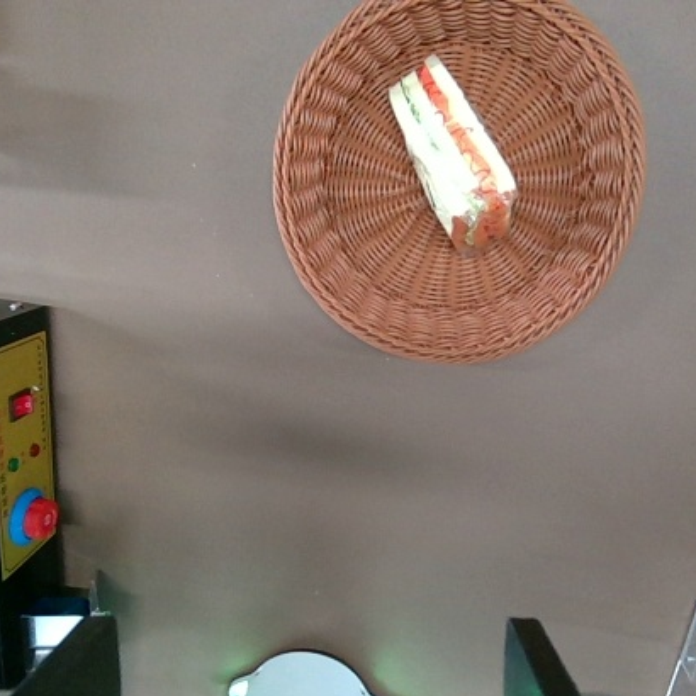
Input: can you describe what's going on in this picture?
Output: a round brown wicker basket sits on a plain grey surface with a wrapped sandwich inside it. on the left there's part of a black device with a yellow panel that has a red switch and a red button with a blue ring. dark gripper parts and a rounded pale object show along the bottom edge.
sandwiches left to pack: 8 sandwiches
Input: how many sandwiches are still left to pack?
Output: there are 8 sandwiches left to pack.
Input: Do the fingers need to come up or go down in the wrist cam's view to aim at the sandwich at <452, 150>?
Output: up
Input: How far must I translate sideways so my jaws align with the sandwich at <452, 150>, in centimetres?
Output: 7.6 centimetres right
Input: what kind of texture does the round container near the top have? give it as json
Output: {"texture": "woven wicker"}
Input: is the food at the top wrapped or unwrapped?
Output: it's wrapped in clear plastic.
